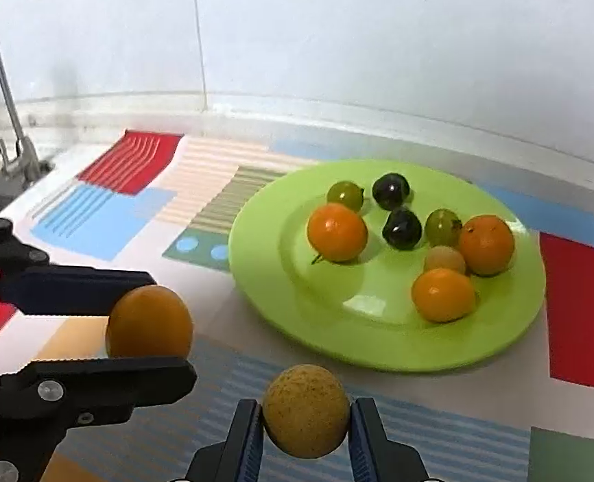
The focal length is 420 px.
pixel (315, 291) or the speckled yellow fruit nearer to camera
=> The speckled yellow fruit.
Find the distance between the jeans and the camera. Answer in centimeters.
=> No jeans in this image.
